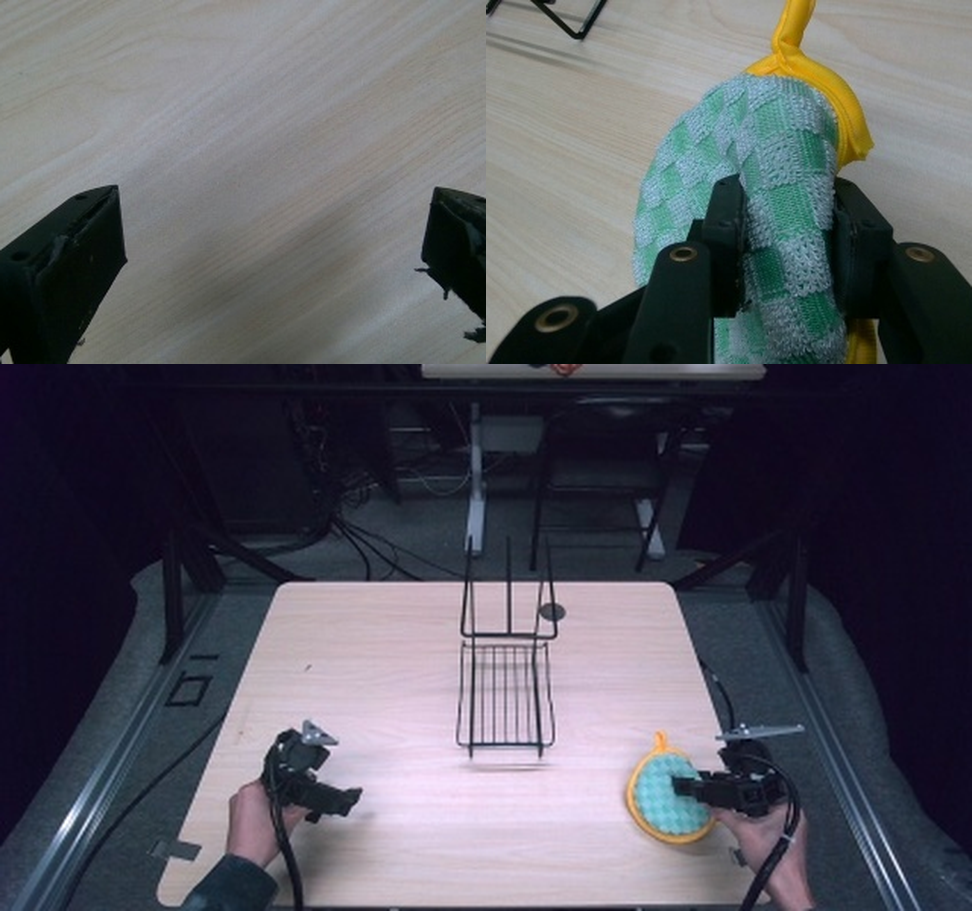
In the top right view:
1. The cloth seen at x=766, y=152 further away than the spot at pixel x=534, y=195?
no
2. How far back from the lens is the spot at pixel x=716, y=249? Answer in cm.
It's about 7.2 centimeters away.
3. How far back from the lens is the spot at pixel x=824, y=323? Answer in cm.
The depth is 7.0 centimeters.
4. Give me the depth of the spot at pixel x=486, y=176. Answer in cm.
Close to 22.6 centimeters.
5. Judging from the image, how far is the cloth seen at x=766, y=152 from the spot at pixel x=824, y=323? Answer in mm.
42 millimeters or so.
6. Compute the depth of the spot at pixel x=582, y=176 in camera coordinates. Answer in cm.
I'd say 20.0 centimeters.
